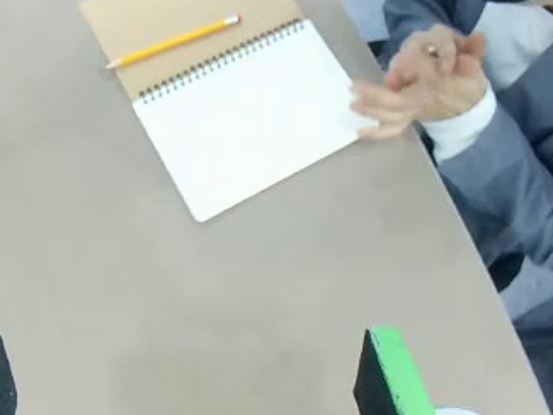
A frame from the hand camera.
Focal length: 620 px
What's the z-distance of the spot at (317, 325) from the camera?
21.8 in
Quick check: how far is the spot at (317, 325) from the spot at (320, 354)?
1.0 in
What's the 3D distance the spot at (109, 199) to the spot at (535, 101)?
16.8 in
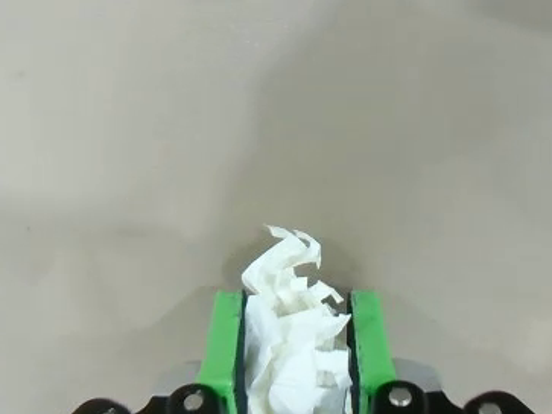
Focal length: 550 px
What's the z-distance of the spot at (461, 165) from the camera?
5.3 in
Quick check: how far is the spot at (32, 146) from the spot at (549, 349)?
6.7 in
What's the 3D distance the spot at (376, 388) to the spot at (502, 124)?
2.8 in
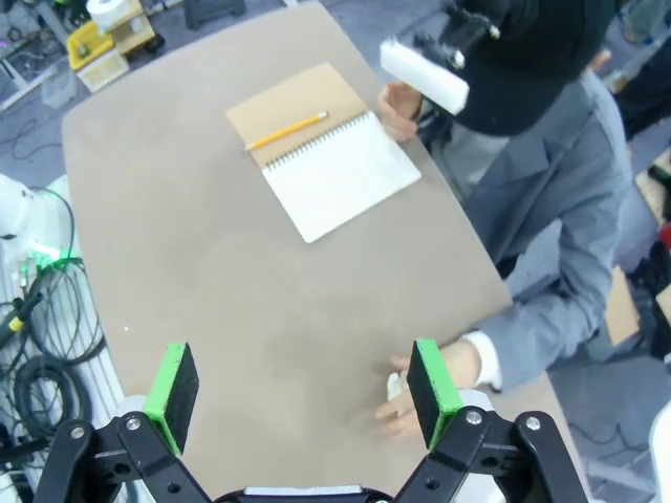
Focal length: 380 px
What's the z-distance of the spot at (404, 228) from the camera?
22.0 in
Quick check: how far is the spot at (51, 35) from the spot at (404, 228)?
108.4 in
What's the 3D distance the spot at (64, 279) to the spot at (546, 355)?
35.7 in
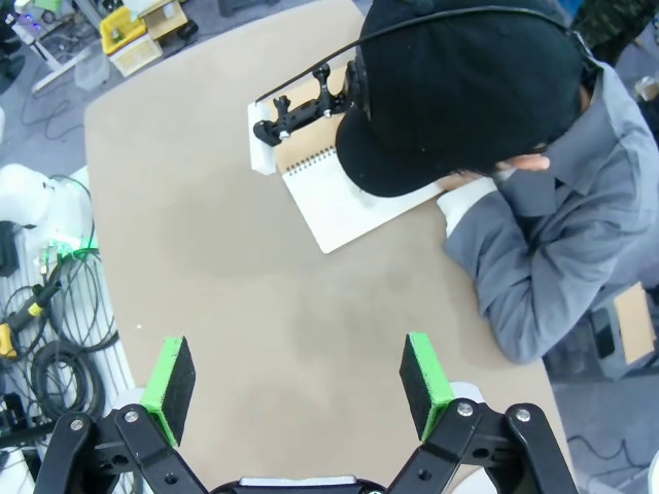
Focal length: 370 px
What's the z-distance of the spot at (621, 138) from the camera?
12.5 in
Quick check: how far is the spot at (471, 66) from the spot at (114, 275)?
22.9 in
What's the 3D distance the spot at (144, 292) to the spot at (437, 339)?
17.5 in
